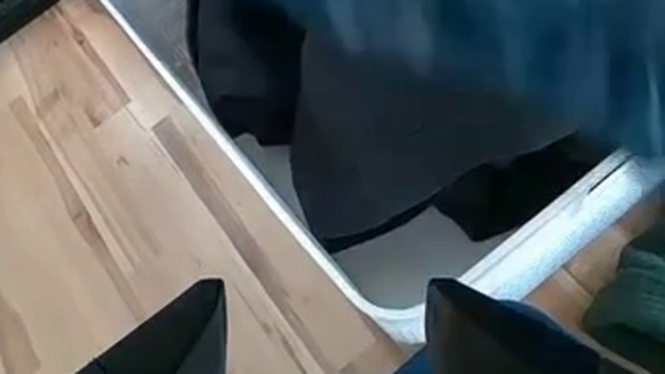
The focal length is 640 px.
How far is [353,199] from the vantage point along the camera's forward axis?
398 mm

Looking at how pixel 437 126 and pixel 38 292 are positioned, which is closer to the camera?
pixel 437 126

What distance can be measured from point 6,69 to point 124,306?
0.321m

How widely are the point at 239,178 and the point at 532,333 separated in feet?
1.543

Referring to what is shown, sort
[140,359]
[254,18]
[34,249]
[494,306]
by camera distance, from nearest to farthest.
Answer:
[140,359] < [494,306] < [254,18] < [34,249]

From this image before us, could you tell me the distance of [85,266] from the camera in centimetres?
53.2

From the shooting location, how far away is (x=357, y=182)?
387mm

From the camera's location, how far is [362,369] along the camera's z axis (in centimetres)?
45.3

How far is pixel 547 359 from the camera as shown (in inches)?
3.02

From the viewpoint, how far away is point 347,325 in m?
0.469

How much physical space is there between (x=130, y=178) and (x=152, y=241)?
0.228 ft

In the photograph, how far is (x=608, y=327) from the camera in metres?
0.414

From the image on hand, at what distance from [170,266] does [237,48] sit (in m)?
0.189

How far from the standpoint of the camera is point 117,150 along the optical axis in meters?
0.579

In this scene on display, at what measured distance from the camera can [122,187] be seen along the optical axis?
1.837 ft

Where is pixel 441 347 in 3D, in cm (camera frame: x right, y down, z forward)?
(1.7, 2.5, 10.0)

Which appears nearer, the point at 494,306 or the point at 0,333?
the point at 494,306

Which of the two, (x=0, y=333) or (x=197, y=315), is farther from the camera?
(x=0, y=333)

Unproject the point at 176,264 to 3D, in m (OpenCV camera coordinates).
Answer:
(-0.130, 0.064, 0.517)

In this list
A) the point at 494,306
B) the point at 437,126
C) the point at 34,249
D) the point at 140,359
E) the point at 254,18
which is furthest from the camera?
the point at 34,249

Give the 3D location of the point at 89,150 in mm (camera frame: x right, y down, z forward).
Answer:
(-230, -34, 585)

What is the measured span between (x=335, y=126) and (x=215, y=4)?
0.468 ft

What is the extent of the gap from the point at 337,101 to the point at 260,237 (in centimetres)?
17.8
